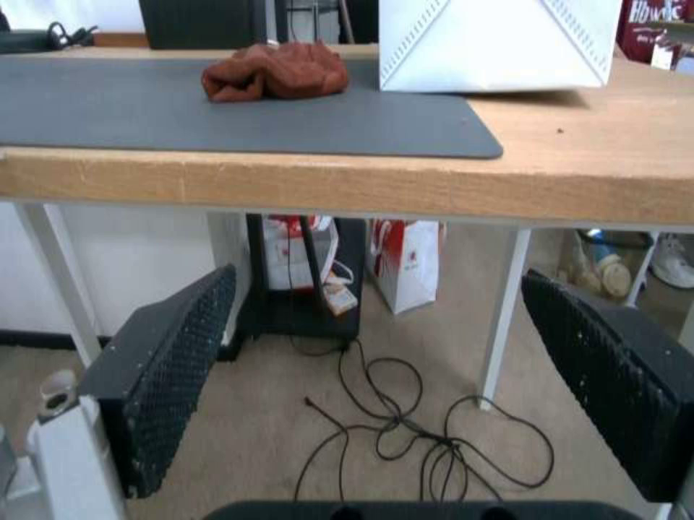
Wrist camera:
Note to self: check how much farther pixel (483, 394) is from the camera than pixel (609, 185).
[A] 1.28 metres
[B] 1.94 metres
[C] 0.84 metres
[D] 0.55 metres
C
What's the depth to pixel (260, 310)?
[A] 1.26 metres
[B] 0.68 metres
A
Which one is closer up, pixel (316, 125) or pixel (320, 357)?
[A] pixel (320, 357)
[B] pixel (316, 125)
B
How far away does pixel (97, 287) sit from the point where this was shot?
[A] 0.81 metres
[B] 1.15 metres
B
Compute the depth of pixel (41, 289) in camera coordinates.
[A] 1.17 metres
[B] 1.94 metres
A
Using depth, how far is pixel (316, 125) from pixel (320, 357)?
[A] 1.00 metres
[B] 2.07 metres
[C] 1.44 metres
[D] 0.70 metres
A
